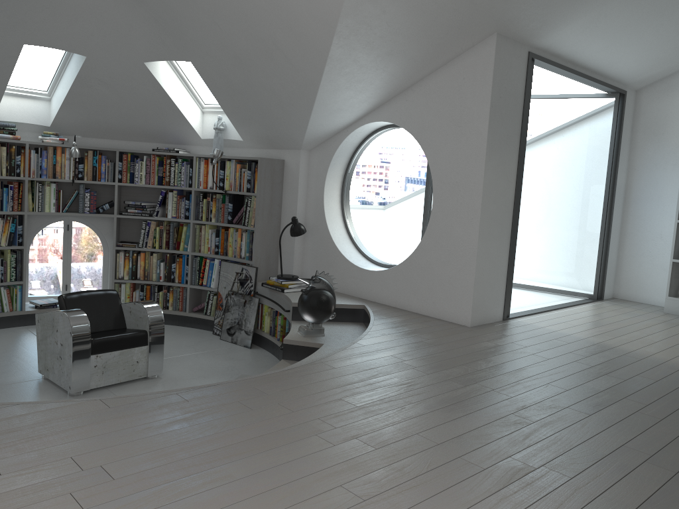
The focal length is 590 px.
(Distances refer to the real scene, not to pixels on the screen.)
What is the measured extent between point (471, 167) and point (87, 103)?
4274 mm

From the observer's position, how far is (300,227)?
242 inches

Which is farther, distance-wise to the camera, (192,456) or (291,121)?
(291,121)

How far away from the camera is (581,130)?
88.4 ft

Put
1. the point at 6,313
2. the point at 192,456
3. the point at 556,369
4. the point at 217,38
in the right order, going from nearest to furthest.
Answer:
1. the point at 192,456
2. the point at 556,369
3. the point at 217,38
4. the point at 6,313

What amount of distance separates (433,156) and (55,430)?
3764mm

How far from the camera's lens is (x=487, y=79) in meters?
4.86

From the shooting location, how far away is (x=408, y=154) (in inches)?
1391

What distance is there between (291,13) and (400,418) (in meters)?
2.98

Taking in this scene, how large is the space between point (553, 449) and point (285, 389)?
138cm

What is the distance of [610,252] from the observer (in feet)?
22.5

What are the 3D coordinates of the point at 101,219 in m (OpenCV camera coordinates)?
(-2.91, -0.22, 7.18)

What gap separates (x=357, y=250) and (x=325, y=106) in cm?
164

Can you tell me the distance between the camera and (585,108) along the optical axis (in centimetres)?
3776

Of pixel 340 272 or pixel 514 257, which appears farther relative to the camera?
pixel 340 272

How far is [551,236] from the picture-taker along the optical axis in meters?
27.4

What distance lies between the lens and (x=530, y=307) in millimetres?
6065

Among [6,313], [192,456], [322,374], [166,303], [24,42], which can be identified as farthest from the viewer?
[166,303]

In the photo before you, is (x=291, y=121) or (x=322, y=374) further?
(x=291, y=121)

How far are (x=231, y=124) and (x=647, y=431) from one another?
5.34m

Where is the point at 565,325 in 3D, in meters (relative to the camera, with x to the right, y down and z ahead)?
(2.05, 0.81, 5.33)

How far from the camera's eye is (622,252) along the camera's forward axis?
7.00 metres

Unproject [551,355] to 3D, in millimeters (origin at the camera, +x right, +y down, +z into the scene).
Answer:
(1545, 866, 4286)
